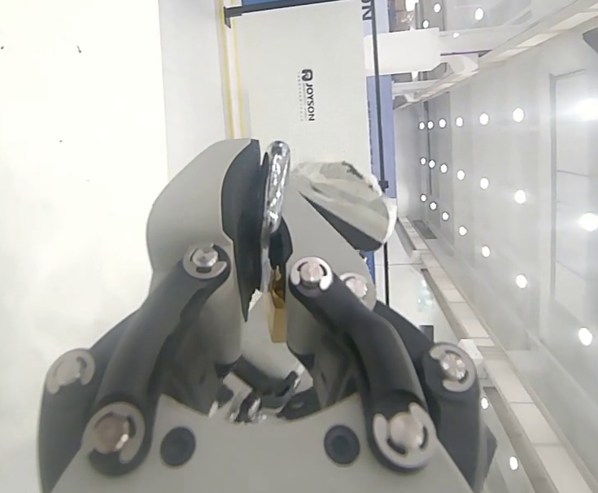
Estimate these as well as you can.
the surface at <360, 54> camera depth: 2.69m
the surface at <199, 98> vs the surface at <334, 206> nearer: the surface at <334, 206>
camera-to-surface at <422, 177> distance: 7.41m
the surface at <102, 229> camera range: 0.44m
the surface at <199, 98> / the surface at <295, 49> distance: 0.92m
